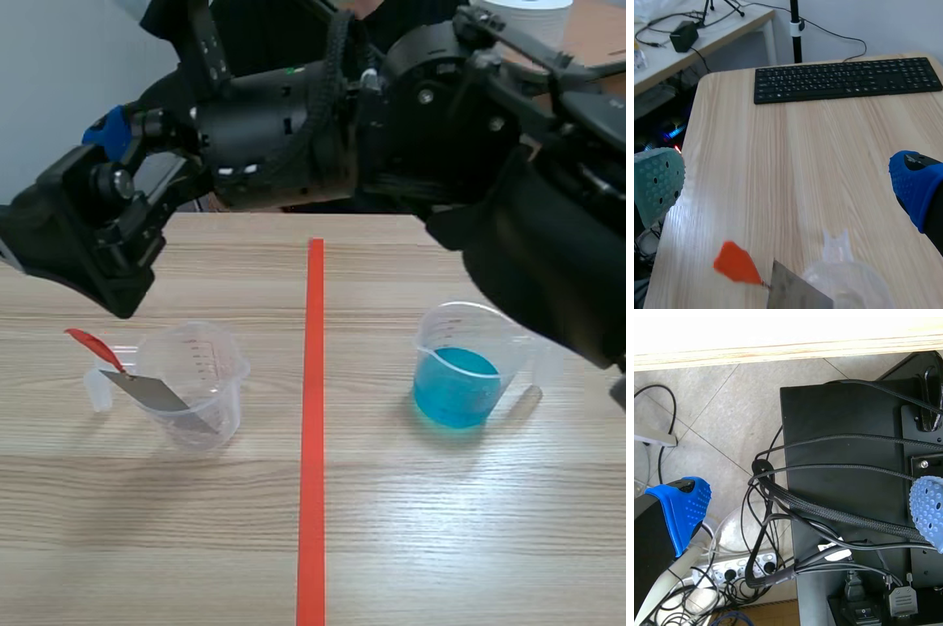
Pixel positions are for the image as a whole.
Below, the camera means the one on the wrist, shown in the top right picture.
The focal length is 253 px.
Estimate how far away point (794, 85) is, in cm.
56.6
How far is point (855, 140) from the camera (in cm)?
46.9
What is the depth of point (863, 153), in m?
0.449
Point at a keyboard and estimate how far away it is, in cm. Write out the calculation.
Location: (848, 79)
Endpoints: (754, 86), (935, 73)
Size in the image = √((935 - 754)² + (86 - 73)²) = 181 px
Physical size ≈ 41.5 cm
Distance from the camera = focal length · physical size / size in the image = 253 · 41.5 / 181 = 58.0 cm
